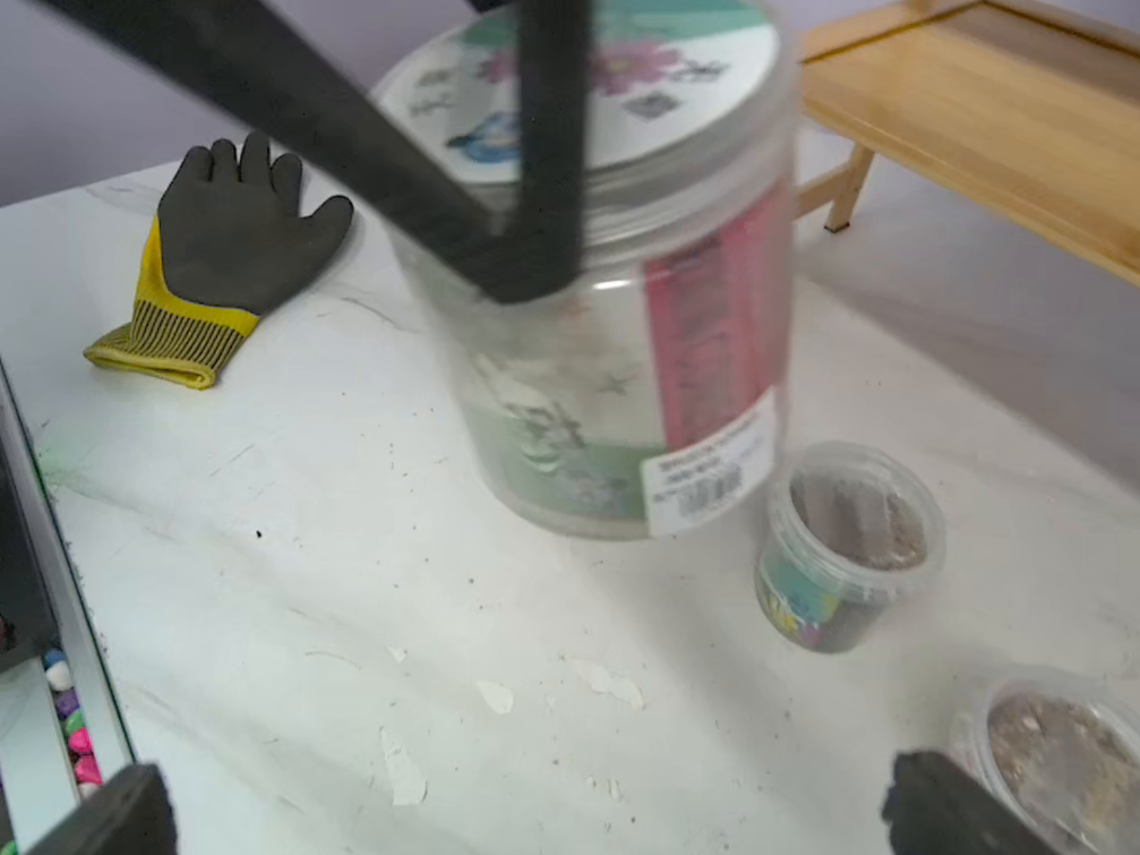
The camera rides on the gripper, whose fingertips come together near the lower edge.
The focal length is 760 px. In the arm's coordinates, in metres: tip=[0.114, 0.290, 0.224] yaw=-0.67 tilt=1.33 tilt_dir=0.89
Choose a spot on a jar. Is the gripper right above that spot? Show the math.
Jar: at (618, 392)
Going straight down, the gripper lands: below the picture
Gap right in the picture: about 0.016 m
Gap up in the picture: about 0.064 m
Picture right, in the arm's axes = (cos(yaw), sin(yaw)) = (cos(-0.67), sin(-0.67)) = (0.784, -0.621)
Picture up, in the arm's axes = (-sin(yaw), cos(yaw)) = (0.621, 0.784)
Move = gap right * picture right + gap up * picture up = 0.016 * (0.784, -0.621) + 0.064 * (0.621, 0.784) = (0.052, 0.040) m
New position = tip + move = (0.114, 0.290) + (0.052, 0.040) = (0.166, 0.330) m
Distance to move = sqrt(0.052^2 + 0.040^2) = 0.066 m
Lined up (within 0.02 m)? 0.066 >= 0.02, so no
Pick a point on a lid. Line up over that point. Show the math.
Lid: at (686, 90)
Going straight down, the gripper lands: below the picture
Gap right in the picture: about 0.023 m
Gap up in the picture: about 0.082 m
Picture right, in the arm's axes = (cos(yaw), sin(yaw)) = (cos(-0.67), sin(-0.67)) = (0.784, -0.621)
Picture up, in the arm's axes = (-sin(yaw), cos(yaw)) = (0.621, 0.784)
Move = gap right * picture right + gap up * picture up = 0.023 * (0.784, -0.621) + 0.082 * (0.621, 0.784) = (0.069, 0.050) m
New position = tip + move = (0.114, 0.290) + (0.069, 0.050) = (0.183, 0.340) m
Distance to move = sqrt(0.069^2 + 0.050^2) = 0.085 m
Lined up before moving (within 0.02 m)? 0.085 >= 0.02, so no
